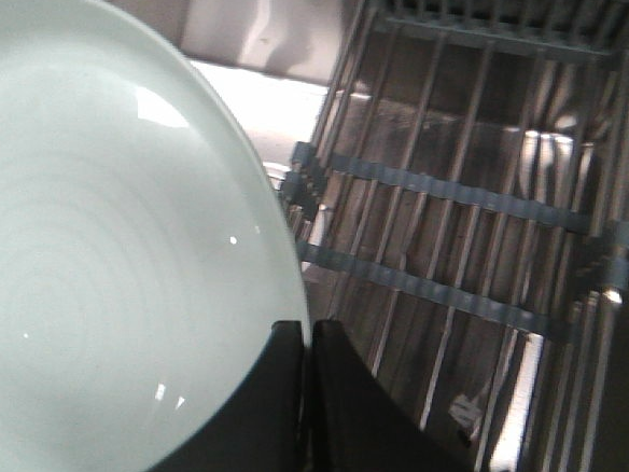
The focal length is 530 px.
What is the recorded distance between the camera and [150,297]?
14.9cm

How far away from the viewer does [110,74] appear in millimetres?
145

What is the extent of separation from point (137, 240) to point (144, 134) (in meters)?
0.030

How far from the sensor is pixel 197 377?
144mm

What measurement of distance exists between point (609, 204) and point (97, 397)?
279 millimetres

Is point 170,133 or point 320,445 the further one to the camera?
point 170,133

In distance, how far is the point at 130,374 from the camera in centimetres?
15.0

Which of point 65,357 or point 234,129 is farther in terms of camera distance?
point 65,357

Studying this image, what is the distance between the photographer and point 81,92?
0.148m

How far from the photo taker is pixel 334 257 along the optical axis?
1.126 feet

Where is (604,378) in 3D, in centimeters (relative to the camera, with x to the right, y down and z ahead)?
(14.0, 6.9, 26.4)

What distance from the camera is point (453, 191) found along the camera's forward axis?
356mm

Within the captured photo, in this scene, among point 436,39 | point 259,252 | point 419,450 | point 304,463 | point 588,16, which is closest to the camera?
point 419,450

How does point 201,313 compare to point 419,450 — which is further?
point 201,313

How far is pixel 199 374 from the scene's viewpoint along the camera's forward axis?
0.472 ft

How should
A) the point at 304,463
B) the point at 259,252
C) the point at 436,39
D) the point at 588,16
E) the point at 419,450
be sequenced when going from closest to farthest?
the point at 419,450
the point at 304,463
the point at 259,252
the point at 588,16
the point at 436,39

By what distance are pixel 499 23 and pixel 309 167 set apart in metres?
0.166

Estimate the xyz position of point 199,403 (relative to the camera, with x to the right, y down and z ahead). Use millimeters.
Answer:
(-30, 44, 143)

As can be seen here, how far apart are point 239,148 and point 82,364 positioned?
0.257ft

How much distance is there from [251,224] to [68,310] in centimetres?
6.2

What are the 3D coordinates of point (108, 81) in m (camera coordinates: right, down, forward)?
(-0.056, -0.042, 0.145)

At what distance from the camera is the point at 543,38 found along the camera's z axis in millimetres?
354
